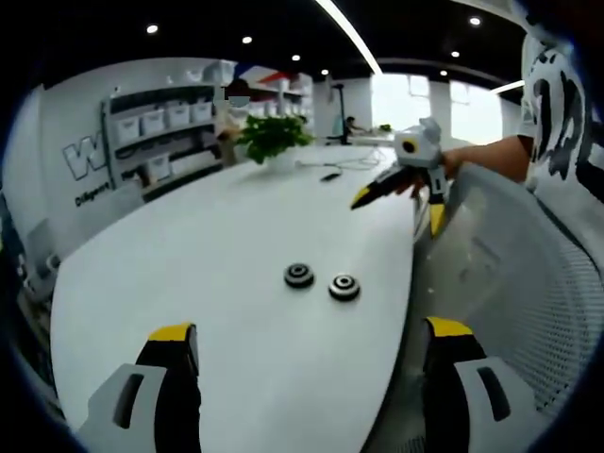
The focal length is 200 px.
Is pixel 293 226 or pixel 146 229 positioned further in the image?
pixel 146 229

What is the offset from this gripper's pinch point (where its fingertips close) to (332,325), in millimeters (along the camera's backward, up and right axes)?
(-110, -58, 30)

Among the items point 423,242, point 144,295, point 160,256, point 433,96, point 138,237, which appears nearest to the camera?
point 144,295

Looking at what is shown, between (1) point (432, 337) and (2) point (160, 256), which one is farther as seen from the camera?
(2) point (160, 256)

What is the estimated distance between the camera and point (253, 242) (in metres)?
0.413

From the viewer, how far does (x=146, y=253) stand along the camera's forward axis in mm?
399

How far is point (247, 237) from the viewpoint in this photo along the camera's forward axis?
43.1 centimetres

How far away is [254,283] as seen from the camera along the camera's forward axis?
0.991 ft

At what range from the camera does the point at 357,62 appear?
357.7 centimetres

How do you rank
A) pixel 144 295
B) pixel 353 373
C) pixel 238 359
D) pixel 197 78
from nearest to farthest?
pixel 353 373 < pixel 238 359 < pixel 144 295 < pixel 197 78

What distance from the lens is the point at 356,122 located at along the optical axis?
4385 millimetres

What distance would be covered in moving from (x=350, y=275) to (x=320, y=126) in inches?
204.63

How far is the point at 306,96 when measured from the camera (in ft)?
12.799

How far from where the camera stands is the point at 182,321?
0.231m

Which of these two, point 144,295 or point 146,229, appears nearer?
point 144,295

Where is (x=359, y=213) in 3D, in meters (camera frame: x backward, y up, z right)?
(-0.489, 0.042, 0.135)

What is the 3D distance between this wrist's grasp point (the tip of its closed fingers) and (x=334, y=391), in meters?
0.110

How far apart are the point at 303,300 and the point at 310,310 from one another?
0.067ft

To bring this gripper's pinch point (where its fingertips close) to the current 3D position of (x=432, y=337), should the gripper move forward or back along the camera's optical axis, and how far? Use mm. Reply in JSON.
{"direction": "back", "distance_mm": 41}

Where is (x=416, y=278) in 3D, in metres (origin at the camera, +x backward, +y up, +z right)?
(-0.306, -0.085, 0.195)

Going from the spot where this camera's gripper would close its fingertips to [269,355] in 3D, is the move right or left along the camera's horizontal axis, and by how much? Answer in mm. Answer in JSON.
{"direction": "left", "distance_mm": 44}

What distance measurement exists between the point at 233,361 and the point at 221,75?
2.966 metres

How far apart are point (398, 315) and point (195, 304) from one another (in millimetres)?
294

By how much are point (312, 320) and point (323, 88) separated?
539.3 cm

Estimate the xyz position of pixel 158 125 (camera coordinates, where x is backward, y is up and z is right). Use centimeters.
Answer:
(-148.1, 112.5, -157.2)

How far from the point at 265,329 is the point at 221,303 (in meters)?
0.087

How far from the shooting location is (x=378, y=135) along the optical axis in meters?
3.662
